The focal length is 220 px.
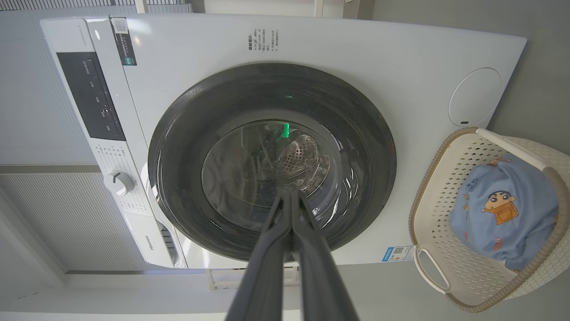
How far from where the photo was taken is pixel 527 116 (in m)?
0.361

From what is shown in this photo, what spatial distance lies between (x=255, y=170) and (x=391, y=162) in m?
0.278

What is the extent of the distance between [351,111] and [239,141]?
0.222 meters

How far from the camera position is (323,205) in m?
0.507

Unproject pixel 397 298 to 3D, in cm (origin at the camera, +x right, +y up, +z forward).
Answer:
(40.5, -49.6, 76.7)

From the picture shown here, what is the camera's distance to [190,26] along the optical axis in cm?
30.4

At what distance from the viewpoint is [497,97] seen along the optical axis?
388 millimetres

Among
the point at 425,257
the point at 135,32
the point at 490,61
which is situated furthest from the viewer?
the point at 425,257

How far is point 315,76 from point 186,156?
0.843ft

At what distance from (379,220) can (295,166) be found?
24.6 cm

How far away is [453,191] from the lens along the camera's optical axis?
446 millimetres

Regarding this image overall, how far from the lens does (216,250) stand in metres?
0.510

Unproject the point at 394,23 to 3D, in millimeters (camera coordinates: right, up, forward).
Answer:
(165, 207, 319)

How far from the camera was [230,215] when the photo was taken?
50.9 cm

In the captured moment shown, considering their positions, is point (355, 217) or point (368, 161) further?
point (355, 217)

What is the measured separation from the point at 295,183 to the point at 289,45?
0.294 m

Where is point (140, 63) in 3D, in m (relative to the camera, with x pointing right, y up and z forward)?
(-0.219, 0.149, 0.322)

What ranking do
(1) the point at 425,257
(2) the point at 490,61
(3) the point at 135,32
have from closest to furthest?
(3) the point at 135,32 < (2) the point at 490,61 < (1) the point at 425,257

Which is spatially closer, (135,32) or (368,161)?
(135,32)

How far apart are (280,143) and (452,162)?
336 millimetres

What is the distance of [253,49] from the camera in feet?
1.061

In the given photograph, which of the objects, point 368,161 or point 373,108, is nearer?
point 373,108

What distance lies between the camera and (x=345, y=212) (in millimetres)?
469
